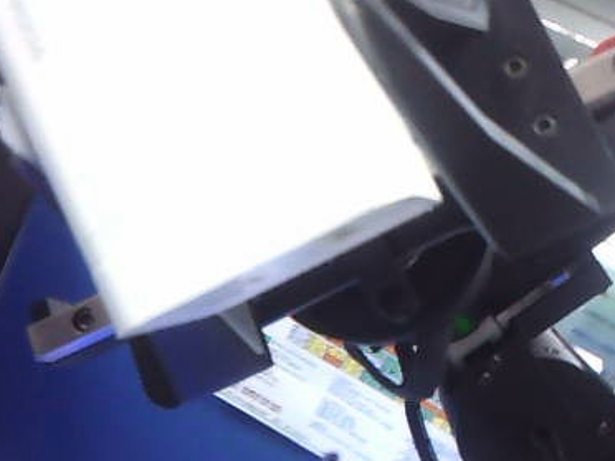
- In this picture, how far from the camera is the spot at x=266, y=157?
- 3.4 inches.
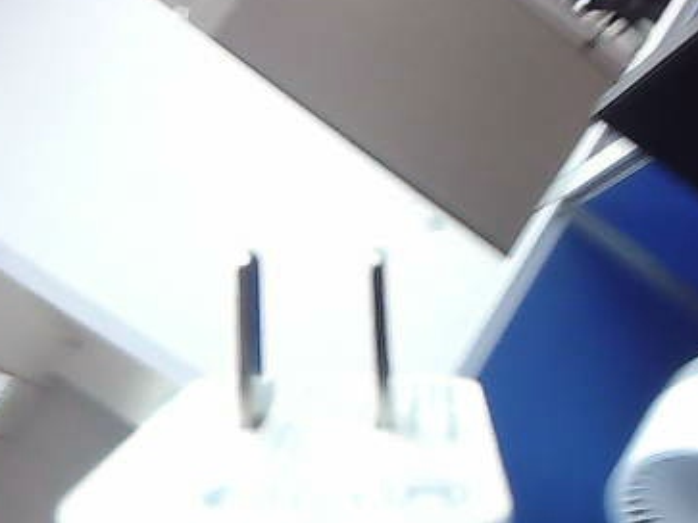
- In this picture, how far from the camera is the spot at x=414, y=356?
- 76.7 inches.
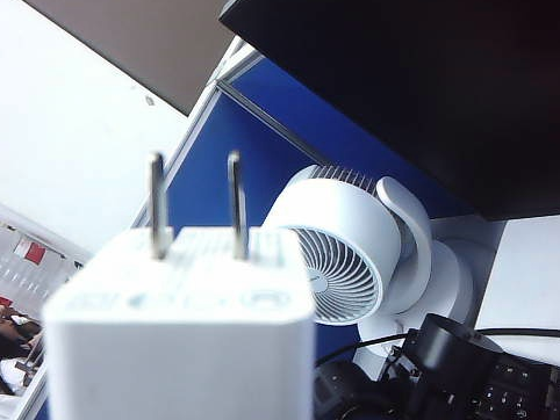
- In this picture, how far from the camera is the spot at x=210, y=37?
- 79.7 inches.
